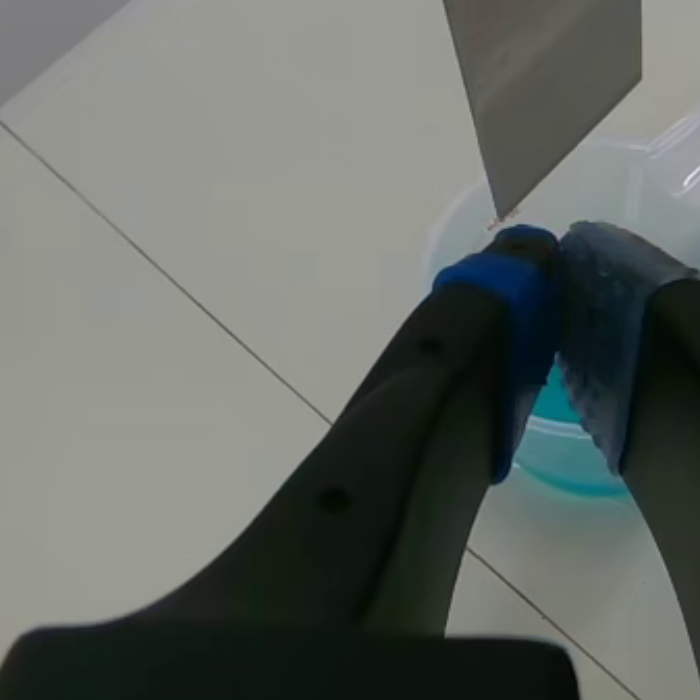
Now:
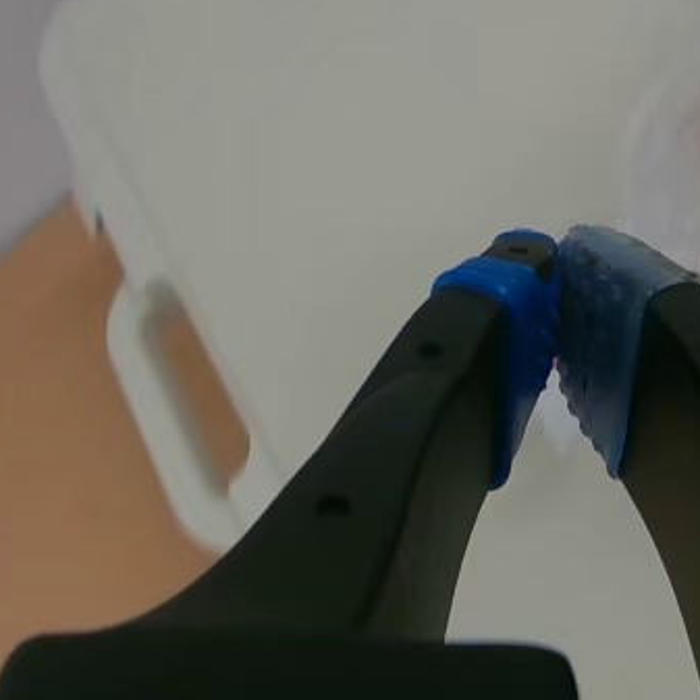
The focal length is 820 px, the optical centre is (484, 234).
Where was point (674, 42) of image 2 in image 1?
hidden
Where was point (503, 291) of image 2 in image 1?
on the gripper
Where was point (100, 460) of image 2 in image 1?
out of view
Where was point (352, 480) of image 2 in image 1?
on the gripper
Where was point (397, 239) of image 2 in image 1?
out of view
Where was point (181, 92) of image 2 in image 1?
out of view
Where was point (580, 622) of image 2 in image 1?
out of view
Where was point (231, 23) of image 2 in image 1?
out of view
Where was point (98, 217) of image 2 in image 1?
out of view
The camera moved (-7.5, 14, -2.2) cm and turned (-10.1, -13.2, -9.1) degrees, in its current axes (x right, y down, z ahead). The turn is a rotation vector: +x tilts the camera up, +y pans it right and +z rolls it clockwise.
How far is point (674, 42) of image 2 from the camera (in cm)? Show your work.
In image 1: hidden, so can't triangulate
Estimated depth ≈ 31.1 cm
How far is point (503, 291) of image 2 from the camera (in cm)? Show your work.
In image 1: it moves with the camera, so can't triangulate
Estimated depth ≈ 10.9 cm
